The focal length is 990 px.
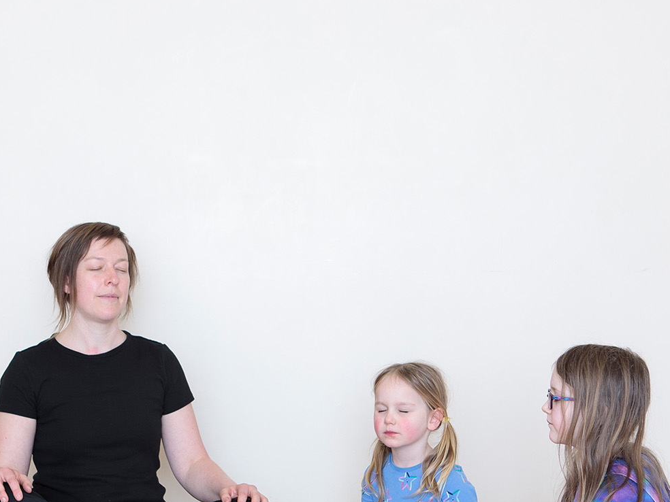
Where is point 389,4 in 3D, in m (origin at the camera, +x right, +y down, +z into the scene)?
(0.15, -0.70, 2.87)

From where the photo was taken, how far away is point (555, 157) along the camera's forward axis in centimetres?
290

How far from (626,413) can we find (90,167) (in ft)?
5.21

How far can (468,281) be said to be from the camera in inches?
113

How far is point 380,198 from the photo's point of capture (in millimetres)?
2862

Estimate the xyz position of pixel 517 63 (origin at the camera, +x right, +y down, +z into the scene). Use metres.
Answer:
(0.51, -0.53, 2.90)

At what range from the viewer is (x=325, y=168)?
2.84m

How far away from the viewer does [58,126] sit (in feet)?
9.11

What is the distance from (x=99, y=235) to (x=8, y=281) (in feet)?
1.51

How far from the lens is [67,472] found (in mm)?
2394

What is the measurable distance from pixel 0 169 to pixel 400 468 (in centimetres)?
140

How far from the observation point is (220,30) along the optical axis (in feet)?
9.26

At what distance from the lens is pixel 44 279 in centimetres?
277

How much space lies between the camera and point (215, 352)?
9.24ft

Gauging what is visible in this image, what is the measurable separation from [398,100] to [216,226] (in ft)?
2.07

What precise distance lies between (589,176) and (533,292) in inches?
14.5

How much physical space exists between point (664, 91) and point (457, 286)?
808mm

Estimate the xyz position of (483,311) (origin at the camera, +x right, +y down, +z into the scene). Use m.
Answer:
(0.42, 0.17, 2.88)
